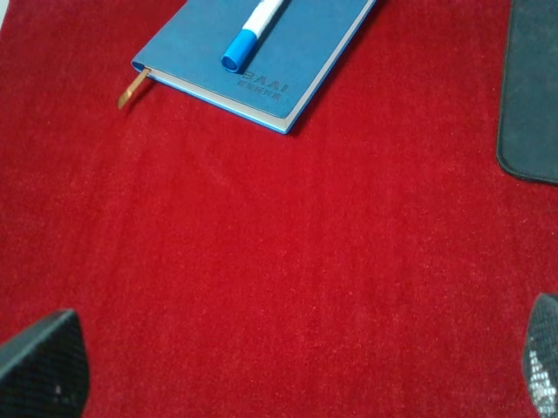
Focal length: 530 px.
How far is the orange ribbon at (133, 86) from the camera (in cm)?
47.5
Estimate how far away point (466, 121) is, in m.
0.454
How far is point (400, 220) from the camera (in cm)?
40.5
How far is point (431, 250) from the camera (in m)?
0.389
